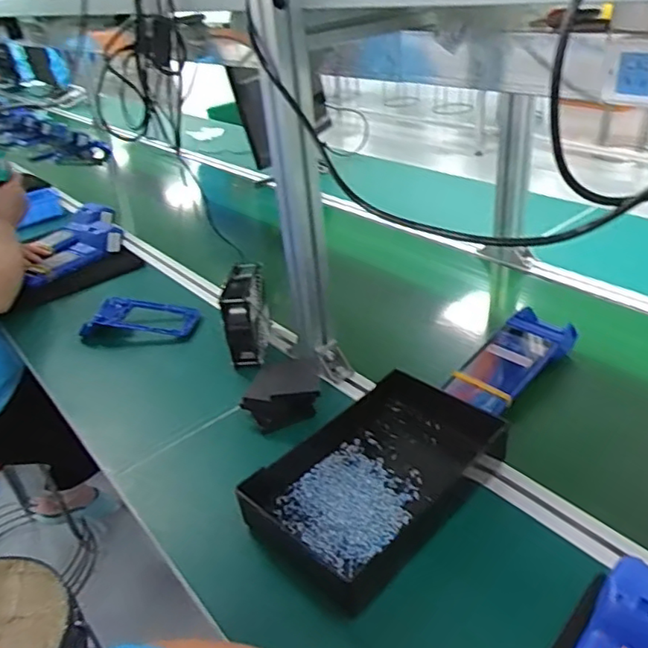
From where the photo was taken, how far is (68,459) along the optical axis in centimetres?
135.3

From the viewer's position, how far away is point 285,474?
621 mm

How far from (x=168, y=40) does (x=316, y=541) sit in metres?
0.75

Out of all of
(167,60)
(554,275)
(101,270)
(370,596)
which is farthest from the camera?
(101,270)

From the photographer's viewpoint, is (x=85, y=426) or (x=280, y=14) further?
(x=85, y=426)

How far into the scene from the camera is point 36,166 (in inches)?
71.31

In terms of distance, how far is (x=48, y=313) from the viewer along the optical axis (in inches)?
40.84

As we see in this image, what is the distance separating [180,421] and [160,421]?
2.7cm

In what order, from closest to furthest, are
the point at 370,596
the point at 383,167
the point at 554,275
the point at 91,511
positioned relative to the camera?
the point at 370,596 → the point at 554,275 → the point at 91,511 → the point at 383,167

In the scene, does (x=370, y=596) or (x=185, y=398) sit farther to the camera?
(x=185, y=398)

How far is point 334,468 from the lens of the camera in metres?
0.65

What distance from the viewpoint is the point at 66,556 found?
54.19 inches

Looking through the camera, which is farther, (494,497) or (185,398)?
(185,398)

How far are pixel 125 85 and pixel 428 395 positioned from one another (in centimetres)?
80.1

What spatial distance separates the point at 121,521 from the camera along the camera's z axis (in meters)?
1.55

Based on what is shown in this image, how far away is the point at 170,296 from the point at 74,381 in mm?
328

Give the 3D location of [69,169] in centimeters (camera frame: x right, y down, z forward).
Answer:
(-85.3, -51.8, 196.3)

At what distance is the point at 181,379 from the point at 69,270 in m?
0.44

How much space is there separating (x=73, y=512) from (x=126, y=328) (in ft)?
2.33

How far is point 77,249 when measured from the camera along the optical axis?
1151mm

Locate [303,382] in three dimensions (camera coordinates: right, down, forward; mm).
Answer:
(-26, 75, 746)

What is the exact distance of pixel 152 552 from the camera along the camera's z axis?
55.78 inches

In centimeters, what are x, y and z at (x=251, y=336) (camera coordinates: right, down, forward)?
(-10.2, 1.7, 82.4)
